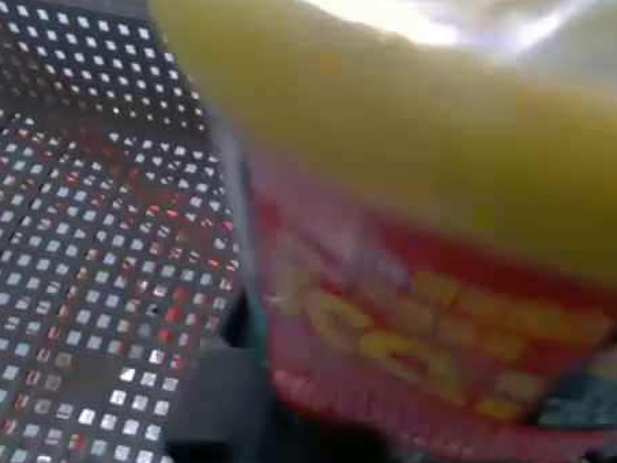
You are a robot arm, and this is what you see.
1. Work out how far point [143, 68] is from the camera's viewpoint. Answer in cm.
26.5 centimetres
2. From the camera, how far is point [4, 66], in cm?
28.3 centimetres
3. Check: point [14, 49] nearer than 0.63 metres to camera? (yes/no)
yes
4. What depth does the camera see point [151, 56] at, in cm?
25.8 centimetres
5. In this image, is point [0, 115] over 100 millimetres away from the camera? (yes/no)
yes
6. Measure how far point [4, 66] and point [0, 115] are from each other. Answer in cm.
3.0 centimetres
